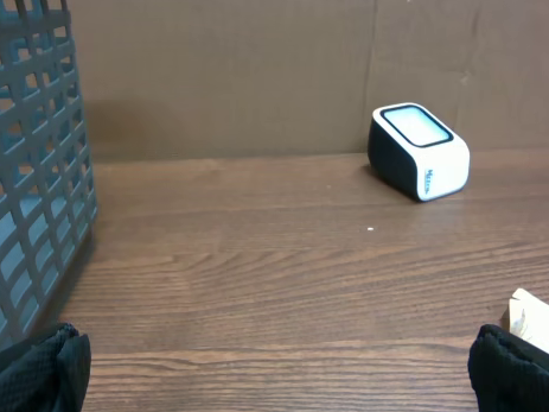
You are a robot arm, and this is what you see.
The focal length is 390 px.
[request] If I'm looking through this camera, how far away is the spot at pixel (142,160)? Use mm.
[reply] I'd estimate 615 mm.
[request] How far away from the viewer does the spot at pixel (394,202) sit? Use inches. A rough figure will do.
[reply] That's 19 in.
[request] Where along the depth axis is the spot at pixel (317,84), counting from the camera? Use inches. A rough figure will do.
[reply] Somewhere near 23 in.
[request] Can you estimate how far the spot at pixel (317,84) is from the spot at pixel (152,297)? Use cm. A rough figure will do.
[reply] 39 cm
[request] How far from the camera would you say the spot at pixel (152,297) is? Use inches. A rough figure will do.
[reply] The camera is 14 in from the spot at pixel (152,297).
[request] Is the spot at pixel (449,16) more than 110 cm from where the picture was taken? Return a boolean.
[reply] false
